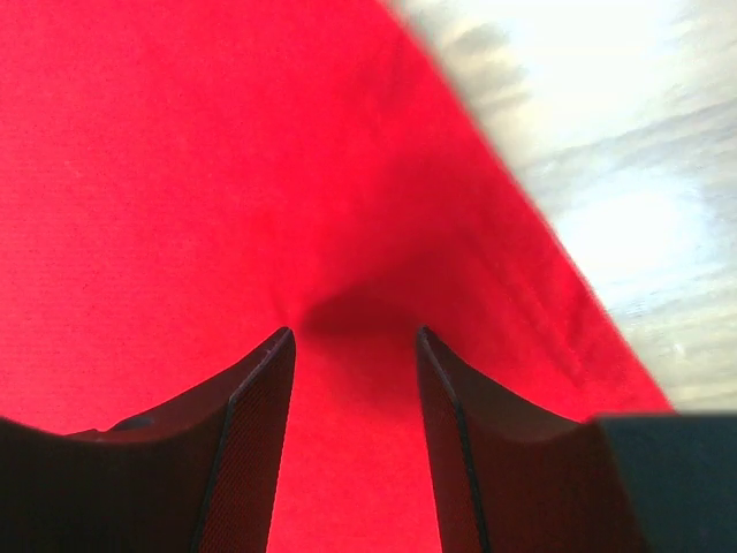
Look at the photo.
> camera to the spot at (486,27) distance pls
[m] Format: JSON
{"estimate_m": 0.117}
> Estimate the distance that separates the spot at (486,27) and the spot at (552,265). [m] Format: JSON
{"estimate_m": 0.068}
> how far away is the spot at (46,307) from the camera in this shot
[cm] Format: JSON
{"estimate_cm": 17.2}
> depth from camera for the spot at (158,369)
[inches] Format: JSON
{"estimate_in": 6.8}
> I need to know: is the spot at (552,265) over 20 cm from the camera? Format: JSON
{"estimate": false}
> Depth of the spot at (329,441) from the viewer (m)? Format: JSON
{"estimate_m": 0.169}
